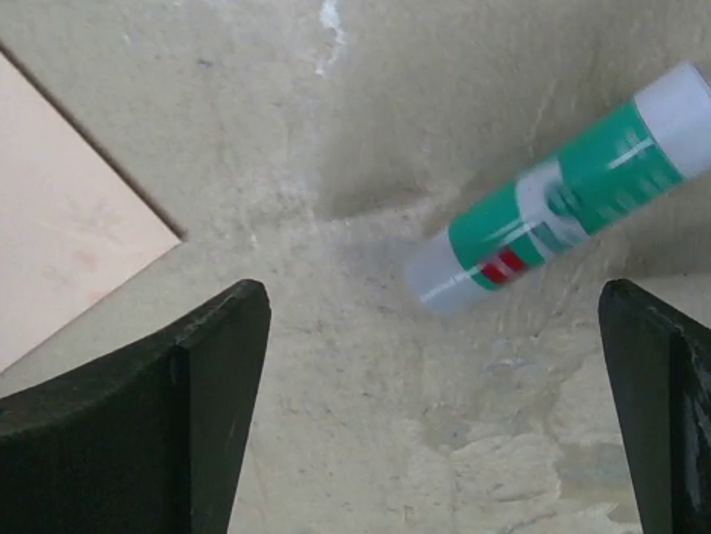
> Find the distance between the green-and-white glue stick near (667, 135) and the camera.
11.9 cm.
> Test item: indicate whether the green-and-white glue stick is located left or right of the gripper.
Right.
